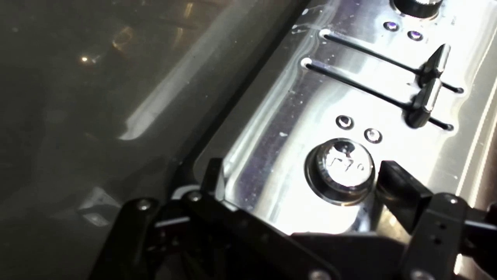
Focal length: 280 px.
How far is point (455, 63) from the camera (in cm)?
21.6
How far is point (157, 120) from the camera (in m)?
0.166
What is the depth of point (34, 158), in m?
0.110
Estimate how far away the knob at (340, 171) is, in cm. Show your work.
Physical span ≈ 4.0 cm
Edges: (310, 186), (371, 158)
Span in the image = √((371 - 310)² + (186 - 158)²) = 67 px
Depth = focal length × physical span / span in the image = 280 × 4.0 / 67 = 16.7 cm
